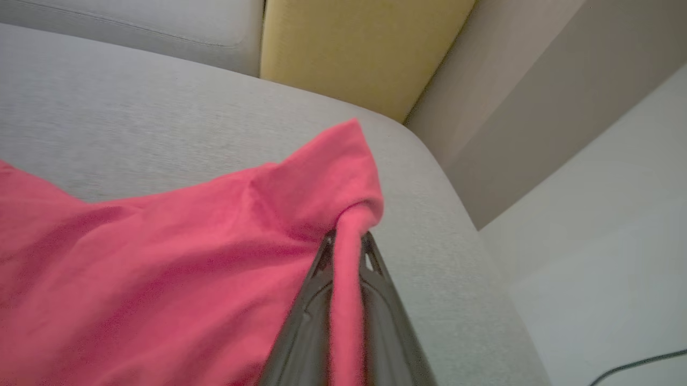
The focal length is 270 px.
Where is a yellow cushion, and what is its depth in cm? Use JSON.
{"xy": [354, 50], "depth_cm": 42.1}
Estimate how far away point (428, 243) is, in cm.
27.7
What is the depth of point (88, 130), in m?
0.199
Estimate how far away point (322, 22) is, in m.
0.390
